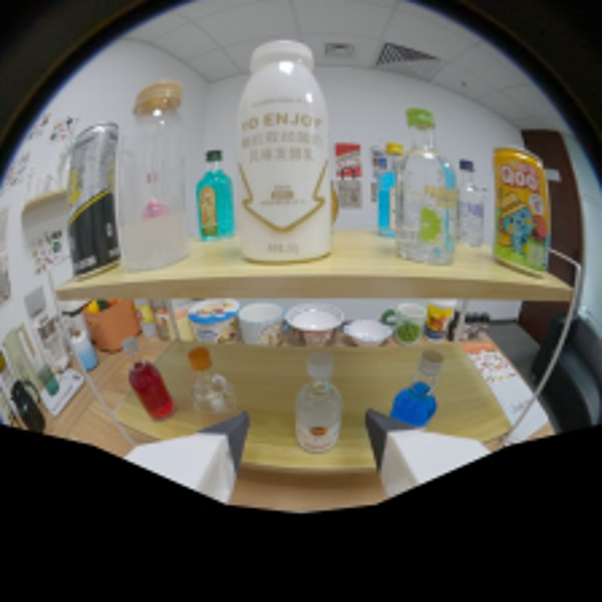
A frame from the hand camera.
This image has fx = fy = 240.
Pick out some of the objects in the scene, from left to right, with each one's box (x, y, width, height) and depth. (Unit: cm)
clear bottle with orange cap: [118, 81, 70, 190]; 10.8 cm
bottle with red liquid: [124, 336, 51, 83]; 18.7 cm
clear bottle with orange cap: [188, 347, 48, 67]; 17.2 cm
clear glass bottle: [196, 150, 38, 92]; 20.4 cm
white yogurt bottle: [236, 40, 95, 223]; 10.1 cm
white mug: [239, 304, 46, 43]; 56.0 cm
white bowl: [285, 304, 59, 27]; 61.9 cm
clear glass bottle: [296, 352, 45, 100]; 16.0 cm
white bowl: [344, 320, 48, 27]; 61.5 cm
clear glass bottle: [376, 142, 27, 94]; 19.1 cm
bottle with blue liquid: [390, 349, 53, 81]; 15.6 cm
clear glass bottle: [395, 108, 62, 155]; 10.3 cm
clear glass bottle: [457, 159, 27, 88]; 17.3 cm

